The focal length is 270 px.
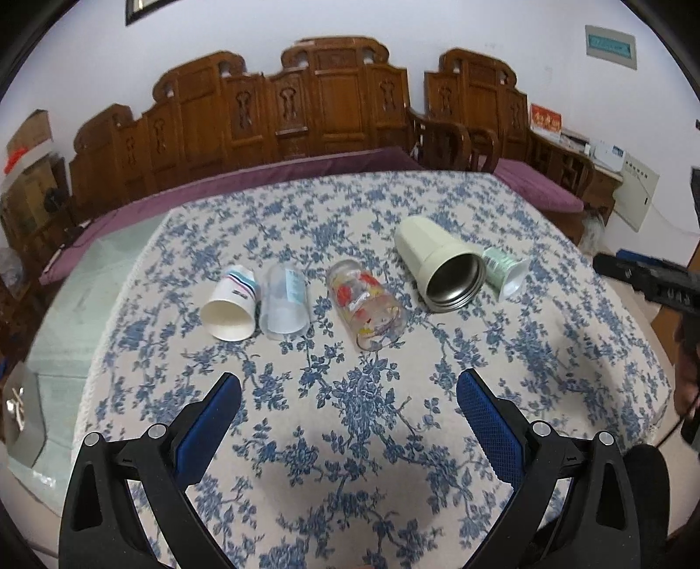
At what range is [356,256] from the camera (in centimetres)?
42.4

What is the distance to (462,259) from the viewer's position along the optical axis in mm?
340

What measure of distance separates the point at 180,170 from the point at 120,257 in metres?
0.869

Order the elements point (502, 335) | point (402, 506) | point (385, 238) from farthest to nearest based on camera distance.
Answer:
point (385, 238), point (502, 335), point (402, 506)

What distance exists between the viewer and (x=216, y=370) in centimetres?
28.6

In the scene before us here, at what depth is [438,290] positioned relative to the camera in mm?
349

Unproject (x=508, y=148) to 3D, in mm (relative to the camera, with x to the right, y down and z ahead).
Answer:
(937, -881, 1205)

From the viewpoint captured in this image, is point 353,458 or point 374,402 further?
point 374,402

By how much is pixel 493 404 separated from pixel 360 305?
0.201m

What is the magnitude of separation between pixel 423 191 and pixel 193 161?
1170 millimetres

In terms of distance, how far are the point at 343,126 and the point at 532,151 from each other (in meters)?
1.133

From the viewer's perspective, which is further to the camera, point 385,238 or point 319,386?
point 385,238

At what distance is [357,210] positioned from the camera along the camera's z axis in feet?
1.747

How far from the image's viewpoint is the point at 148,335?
323 mm

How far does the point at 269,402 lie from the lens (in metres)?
0.262

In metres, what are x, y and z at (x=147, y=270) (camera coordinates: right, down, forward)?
(-0.412, -0.055, 0.434)

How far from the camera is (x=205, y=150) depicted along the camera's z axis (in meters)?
1.060
